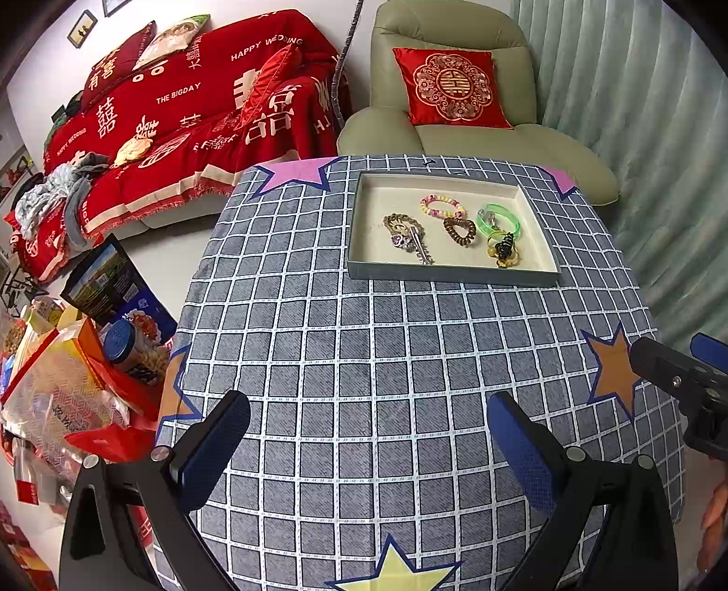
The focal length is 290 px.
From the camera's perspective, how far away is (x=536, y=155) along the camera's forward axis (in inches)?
29.74

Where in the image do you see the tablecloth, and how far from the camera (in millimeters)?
[388, 364], 303 millimeters

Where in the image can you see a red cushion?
(451, 89)

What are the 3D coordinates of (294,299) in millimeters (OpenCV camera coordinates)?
(-89, 4, 359)

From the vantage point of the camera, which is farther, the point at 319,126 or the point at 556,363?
the point at 319,126

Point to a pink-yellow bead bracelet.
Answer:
(442, 205)

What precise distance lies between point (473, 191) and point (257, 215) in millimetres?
384

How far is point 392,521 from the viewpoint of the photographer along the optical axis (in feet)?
0.69

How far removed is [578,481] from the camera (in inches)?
1.91

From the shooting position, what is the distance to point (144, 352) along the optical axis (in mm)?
446

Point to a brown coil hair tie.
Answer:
[459, 230]

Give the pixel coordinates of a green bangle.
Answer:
[498,219]

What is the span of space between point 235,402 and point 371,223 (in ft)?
1.21

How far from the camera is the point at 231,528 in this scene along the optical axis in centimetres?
20.1

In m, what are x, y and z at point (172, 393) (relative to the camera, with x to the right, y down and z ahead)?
(-0.242, 0.119, 0.285)

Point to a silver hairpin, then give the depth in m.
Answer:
[411,233], 0.405 m

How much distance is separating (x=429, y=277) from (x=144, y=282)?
0.61m

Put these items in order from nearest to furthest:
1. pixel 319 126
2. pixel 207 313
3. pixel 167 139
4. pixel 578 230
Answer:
pixel 207 313 → pixel 578 230 → pixel 319 126 → pixel 167 139

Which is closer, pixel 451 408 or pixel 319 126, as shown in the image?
pixel 451 408

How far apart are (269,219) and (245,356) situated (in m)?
0.24

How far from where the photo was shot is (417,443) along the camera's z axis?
0.25 meters

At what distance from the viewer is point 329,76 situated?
1.03 metres

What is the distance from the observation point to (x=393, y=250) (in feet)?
1.29
